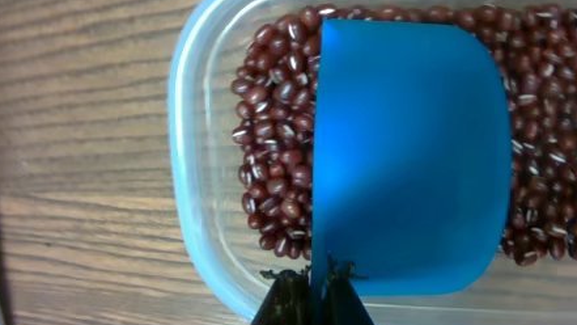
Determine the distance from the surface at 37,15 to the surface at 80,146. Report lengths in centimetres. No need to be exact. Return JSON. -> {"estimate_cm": 7}
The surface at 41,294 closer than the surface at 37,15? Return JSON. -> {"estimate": false}
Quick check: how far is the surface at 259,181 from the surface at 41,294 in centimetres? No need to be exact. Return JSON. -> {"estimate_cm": 17}
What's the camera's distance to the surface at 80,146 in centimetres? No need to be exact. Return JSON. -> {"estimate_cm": 22}
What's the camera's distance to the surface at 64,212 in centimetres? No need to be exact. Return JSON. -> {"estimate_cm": 23}
